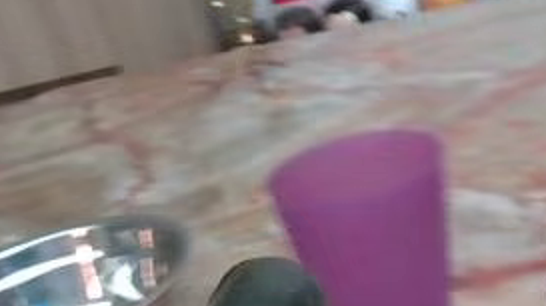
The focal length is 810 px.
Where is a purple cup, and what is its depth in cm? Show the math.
Position in the image: (391, 229)
Edges: (297, 251), (445, 240)
Apparent size = √((445 - 297)² + (251 - 240)²) = 148 px
True size ≈ 6.1 cm
Distance = focal length · true size / apparent size = 810 · 6.1 / 148 = 33.4 cm
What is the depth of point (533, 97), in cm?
63.2
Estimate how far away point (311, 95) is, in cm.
77.6
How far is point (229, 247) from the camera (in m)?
0.479
